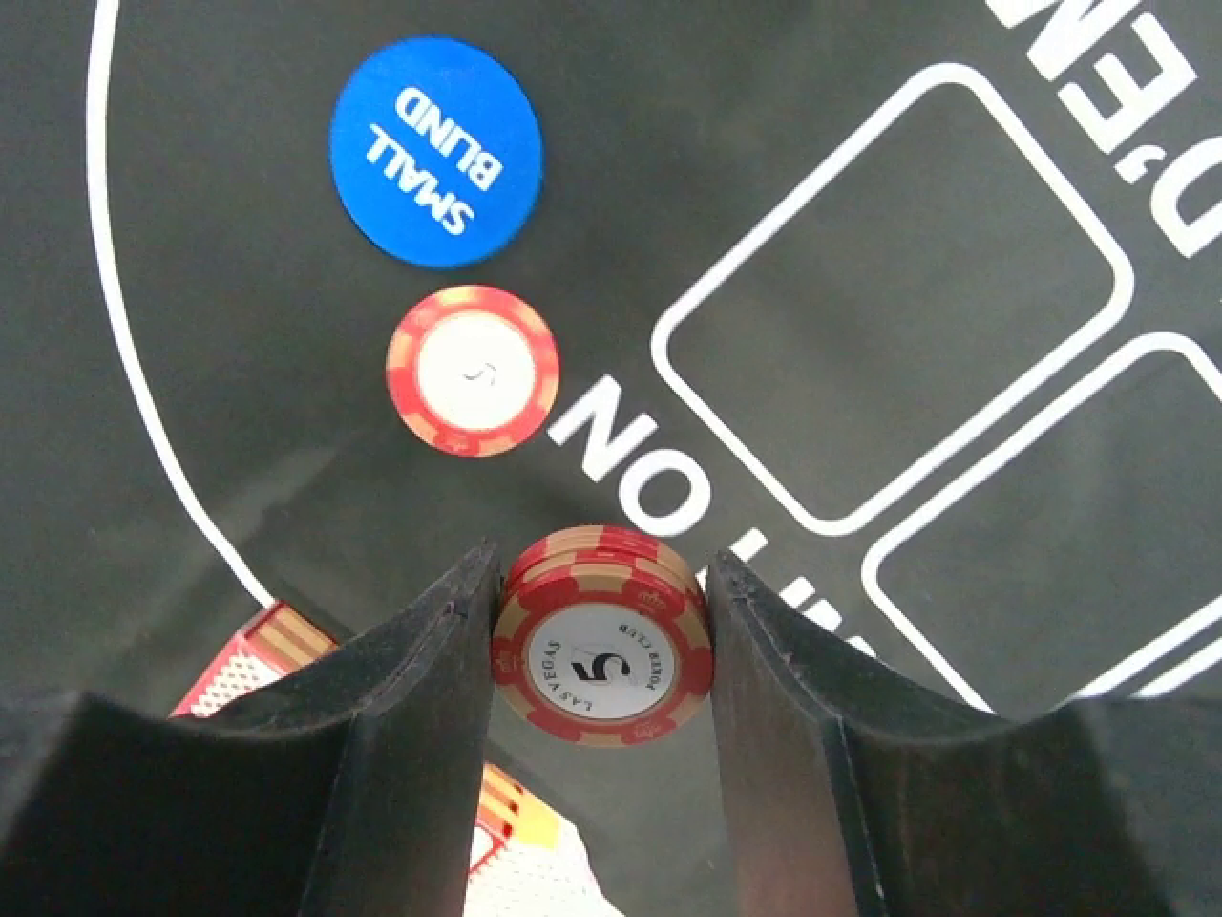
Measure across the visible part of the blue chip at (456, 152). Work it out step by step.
Physical span ≈ 4.9 cm
Opposite edges: (331, 152), (541, 152)
Span in the image = 541 - 331 = 210 px
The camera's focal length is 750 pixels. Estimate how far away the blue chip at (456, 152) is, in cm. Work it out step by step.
Depth = focal length * physical span / span in the image = 750 * 4.9 / 210 = 17.5 cm
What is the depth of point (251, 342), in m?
0.189
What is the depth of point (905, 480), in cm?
18.5
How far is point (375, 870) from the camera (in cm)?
6.9
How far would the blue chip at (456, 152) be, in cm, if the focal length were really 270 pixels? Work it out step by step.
Depth = focal length * physical span / span in the image = 270 * 4.9 / 210 = 6.3 cm
